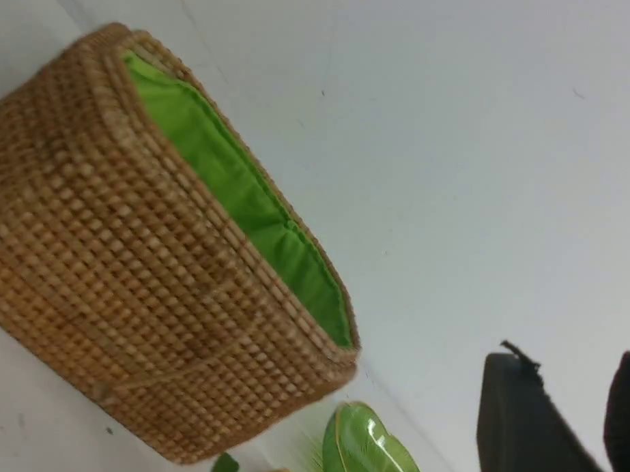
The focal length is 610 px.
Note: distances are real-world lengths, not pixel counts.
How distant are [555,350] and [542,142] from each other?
32.8 centimetres

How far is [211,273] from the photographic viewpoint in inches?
12.78

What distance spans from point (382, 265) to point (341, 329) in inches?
16.25

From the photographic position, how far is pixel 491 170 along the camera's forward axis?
0.768m

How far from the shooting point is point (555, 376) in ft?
3.022

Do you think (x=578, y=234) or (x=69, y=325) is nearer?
(x=69, y=325)

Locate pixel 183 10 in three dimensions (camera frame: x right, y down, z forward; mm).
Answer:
(-144, -249, 688)

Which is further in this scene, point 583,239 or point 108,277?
point 583,239

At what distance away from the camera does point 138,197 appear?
30.5 cm

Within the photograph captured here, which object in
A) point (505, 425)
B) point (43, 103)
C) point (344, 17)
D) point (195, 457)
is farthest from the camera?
point (344, 17)

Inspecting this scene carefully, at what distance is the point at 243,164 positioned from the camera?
0.440 m

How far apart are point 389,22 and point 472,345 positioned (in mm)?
478

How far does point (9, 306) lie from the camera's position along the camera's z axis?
32.5 cm

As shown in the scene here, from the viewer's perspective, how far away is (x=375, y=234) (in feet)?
2.694

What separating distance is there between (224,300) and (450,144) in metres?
0.499

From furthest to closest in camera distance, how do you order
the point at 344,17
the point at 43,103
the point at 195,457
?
the point at 344,17, the point at 195,457, the point at 43,103

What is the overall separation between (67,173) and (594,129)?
0.641m

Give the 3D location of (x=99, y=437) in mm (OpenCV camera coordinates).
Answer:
(-127, 119, 368)

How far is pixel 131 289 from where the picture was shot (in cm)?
32.7

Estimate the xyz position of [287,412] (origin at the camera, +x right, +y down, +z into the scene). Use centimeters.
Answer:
(-1.7, 10.7, 37.4)

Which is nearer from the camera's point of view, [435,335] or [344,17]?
[344,17]

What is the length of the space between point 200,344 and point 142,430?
0.079m

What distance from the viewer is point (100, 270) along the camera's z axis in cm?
32.0
